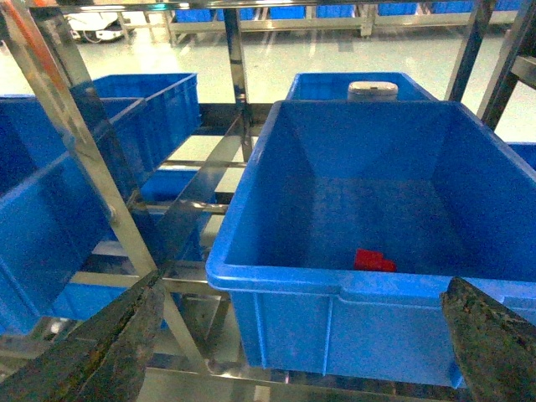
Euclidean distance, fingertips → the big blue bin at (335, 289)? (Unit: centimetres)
The gap is 17.6 centimetres.

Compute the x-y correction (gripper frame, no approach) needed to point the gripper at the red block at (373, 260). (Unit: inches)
To line the gripper up with the red block at (373, 260) in its own frame, it should move 4.9 inches to the right and 9.0 inches down.

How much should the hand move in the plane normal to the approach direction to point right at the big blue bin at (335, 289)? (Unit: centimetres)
It's 3.7 centimetres to the right and 12.1 centimetres down.

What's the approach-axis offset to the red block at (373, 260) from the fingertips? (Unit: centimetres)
Close to 29.3 centimetres.

